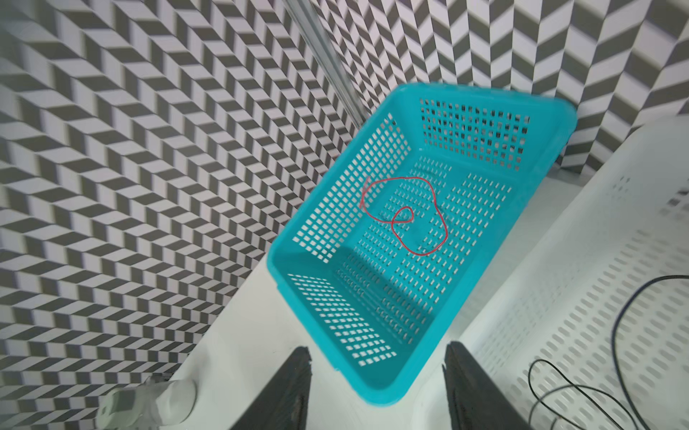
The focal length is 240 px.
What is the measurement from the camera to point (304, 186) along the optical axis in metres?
0.597

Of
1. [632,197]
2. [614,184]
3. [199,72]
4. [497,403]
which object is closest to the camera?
[497,403]

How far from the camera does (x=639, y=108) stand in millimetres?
229

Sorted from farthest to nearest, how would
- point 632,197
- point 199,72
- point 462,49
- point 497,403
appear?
point 199,72 > point 462,49 > point 632,197 > point 497,403

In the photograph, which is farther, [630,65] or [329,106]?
[329,106]

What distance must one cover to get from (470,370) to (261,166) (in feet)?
1.707

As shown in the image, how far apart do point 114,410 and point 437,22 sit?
68.3cm

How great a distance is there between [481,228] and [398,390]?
24.3 centimetres

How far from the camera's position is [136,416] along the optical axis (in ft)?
1.252

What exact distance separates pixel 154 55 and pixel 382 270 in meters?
0.449

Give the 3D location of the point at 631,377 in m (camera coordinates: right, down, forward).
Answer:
(0.236, 0.127, 0.207)

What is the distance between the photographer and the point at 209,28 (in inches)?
14.36

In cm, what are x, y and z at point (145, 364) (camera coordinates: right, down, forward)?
(-46.9, 29.0, 51.9)

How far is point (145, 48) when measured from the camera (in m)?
0.331

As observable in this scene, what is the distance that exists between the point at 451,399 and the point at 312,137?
54.8 centimetres

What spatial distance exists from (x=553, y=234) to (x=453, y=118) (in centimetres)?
23.4

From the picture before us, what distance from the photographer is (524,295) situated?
0.641 feet

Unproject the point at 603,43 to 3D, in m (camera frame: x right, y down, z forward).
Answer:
(0.216, -0.151, 0.214)

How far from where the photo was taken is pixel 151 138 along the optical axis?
0.374m

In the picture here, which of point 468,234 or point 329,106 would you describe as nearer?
point 468,234

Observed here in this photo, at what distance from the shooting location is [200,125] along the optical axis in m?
0.408

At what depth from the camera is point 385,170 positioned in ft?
1.510

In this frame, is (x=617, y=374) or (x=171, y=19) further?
(x=171, y=19)
